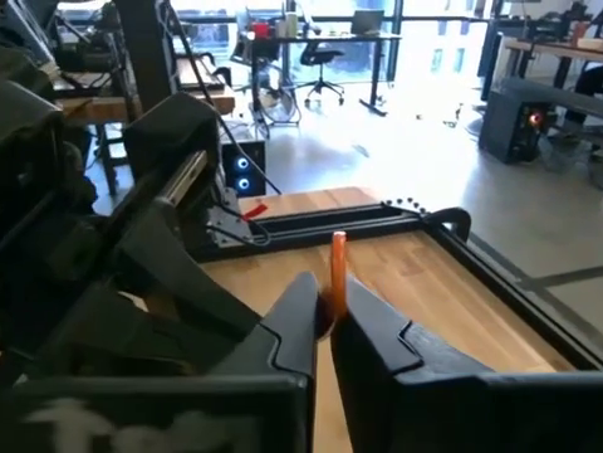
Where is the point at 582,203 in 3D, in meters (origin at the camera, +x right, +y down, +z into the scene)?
(1.821, -0.151, 2.678)

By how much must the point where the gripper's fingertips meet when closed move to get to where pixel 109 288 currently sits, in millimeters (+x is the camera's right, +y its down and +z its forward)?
(-71, 3, 25)

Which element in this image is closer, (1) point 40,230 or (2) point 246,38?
(1) point 40,230

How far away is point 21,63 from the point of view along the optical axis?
0.12 meters

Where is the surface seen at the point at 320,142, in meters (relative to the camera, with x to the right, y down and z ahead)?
(0.167, -0.722, 3.550)

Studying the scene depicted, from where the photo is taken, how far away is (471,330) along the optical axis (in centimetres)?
47.1

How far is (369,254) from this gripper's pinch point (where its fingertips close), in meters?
0.50

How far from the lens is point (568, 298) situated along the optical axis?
1.85 meters

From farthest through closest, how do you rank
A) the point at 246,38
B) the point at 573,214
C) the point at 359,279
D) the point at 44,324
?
the point at 246,38 → the point at 573,214 → the point at 359,279 → the point at 44,324

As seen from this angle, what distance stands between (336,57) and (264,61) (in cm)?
86.1

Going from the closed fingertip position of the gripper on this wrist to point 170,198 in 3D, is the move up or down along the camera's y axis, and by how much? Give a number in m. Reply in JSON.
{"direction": "up", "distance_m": 0.030}

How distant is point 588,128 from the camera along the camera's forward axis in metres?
3.11

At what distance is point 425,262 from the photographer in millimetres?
587

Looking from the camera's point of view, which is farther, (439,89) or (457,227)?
(439,89)

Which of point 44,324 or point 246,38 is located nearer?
point 44,324

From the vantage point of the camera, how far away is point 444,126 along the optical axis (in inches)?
159.20

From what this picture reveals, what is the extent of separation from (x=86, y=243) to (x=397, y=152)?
3430mm

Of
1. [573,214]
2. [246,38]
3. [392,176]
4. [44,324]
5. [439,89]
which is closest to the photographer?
[44,324]

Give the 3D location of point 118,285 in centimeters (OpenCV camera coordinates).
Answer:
(-7.0, 2.2, 15.6)

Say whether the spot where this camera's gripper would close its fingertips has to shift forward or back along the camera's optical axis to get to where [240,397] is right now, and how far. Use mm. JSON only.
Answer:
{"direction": "back", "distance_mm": 75}

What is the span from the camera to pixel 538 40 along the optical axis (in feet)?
10.67

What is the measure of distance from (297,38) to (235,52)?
23.45 inches

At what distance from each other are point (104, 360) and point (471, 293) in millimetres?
487

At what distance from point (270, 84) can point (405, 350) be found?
424.0 cm

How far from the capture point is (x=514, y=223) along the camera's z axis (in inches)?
95.45

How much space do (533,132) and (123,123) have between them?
9.817 ft

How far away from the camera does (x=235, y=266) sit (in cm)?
56.6
